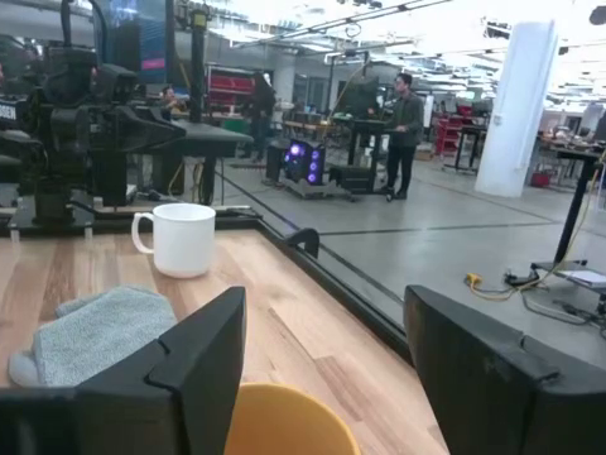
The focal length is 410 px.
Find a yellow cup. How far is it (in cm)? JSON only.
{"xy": [283, 424], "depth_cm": 21.6}
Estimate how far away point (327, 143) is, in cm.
521.0
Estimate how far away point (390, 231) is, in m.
4.12
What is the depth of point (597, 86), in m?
5.42
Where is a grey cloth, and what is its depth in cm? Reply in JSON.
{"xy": [110, 322], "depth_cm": 40.1}
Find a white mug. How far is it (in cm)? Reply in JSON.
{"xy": [182, 221], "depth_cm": 53.9}
